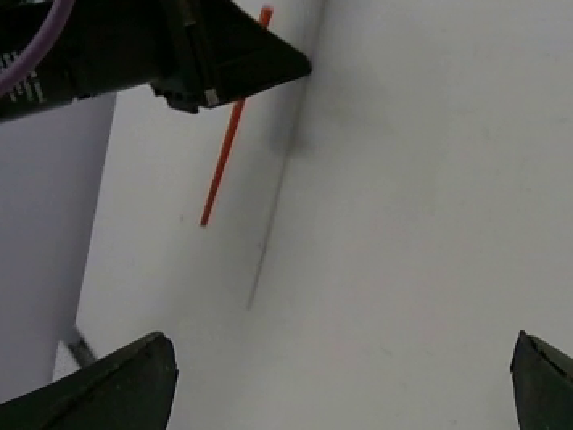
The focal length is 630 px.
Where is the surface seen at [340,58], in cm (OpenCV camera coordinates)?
(3.7, -10.2, 42.6)

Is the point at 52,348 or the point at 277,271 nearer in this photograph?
the point at 277,271

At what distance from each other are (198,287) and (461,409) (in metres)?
0.308

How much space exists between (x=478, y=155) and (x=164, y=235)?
15.21 inches

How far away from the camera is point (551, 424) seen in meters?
0.110

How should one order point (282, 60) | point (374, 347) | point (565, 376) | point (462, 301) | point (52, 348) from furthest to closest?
point (52, 348) → point (282, 60) → point (374, 347) → point (462, 301) → point (565, 376)

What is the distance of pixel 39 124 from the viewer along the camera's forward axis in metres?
0.809

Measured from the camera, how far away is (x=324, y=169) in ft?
1.393

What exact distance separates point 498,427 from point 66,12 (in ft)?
0.946

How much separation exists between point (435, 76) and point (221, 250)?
0.252 m

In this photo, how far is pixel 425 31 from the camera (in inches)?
14.20

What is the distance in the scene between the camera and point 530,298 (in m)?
0.276

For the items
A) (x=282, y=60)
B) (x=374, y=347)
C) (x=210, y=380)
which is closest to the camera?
(x=374, y=347)

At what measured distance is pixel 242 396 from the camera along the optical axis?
477mm

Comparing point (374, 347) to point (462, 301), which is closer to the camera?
point (462, 301)

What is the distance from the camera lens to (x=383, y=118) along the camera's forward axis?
38.0cm

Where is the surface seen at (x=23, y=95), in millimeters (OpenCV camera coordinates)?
(-137, -61, 357)

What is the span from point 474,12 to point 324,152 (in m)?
0.137

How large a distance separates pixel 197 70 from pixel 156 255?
0.294 m

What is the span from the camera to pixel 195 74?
15.20 inches

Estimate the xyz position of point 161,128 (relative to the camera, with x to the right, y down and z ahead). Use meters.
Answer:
(-0.124, -0.086, 0.670)

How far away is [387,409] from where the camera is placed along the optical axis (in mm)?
344
